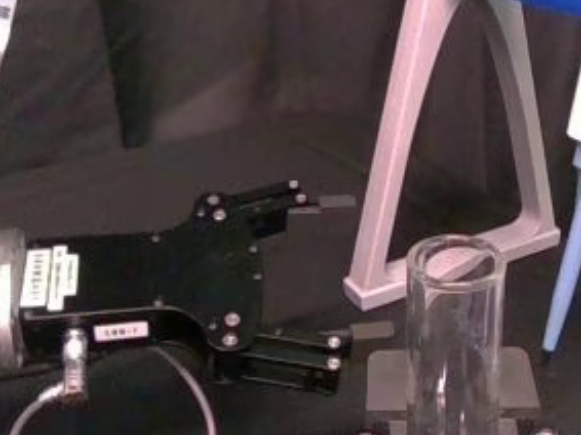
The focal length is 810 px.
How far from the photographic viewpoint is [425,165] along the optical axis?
69.7 centimetres

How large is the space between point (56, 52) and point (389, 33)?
1.056ft

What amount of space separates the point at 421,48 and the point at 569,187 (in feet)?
1.471

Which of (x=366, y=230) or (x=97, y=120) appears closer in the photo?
(x=366, y=230)

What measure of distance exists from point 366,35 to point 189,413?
0.474m

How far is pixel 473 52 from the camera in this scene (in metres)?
0.834

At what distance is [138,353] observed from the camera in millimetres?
497

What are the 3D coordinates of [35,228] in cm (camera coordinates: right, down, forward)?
(-19.5, 0.7, 65.8)

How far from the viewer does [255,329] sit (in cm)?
34.3

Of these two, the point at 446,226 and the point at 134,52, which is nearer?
the point at 446,226

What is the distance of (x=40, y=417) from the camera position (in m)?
0.457

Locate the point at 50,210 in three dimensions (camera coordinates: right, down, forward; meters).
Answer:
(-0.191, -0.008, 0.682)

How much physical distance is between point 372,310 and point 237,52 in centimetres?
34.7

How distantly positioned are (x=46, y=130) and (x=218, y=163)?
153mm

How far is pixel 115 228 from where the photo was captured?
64.7 cm

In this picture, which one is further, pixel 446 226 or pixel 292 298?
pixel 446 226

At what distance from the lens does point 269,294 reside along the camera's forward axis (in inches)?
21.79

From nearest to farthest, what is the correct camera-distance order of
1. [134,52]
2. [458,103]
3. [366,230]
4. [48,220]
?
[366,230]
[48,220]
[134,52]
[458,103]

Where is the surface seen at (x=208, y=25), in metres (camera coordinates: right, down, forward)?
(-0.076, -0.180, 0.753)

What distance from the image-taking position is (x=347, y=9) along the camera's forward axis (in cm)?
78.6

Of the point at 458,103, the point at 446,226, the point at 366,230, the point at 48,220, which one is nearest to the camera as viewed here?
the point at 366,230

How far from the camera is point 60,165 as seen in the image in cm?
75.2
